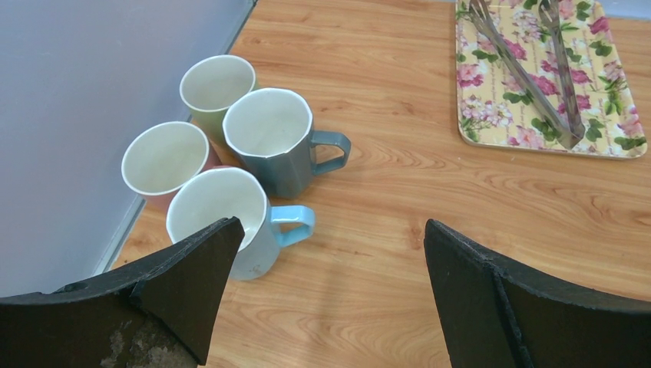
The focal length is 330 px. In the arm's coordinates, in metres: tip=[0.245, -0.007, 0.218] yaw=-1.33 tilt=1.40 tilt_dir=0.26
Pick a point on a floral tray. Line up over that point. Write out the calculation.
Floral tray: pixel (500, 123)
Where the gripper would land: (344, 307)
Gap right in the picture ≈ 0.202 m
Gap up in the picture ≈ 0.221 m
Picture right, in the arm's axes = (cos(yaw), sin(yaw)) = (cos(-1.33), sin(-1.33)) = (0.238, -0.971)
Picture up, in the arm's axes = (-sin(yaw), cos(yaw)) = (0.971, 0.238)
Move = gap right × picture right + gap up × picture up = 0.202 × (0.238, -0.971) + 0.221 × (0.971, 0.238) = (0.263, -0.144) m
Target = tip + move = (0.245, -0.007) + (0.263, -0.144) = (0.508, -0.151) m
Length of the move = √(0.263² + (-0.144)²) = 0.300 m
Lined up before moving (within 0.02 m)? 0.300 ≥ 0.02, so no
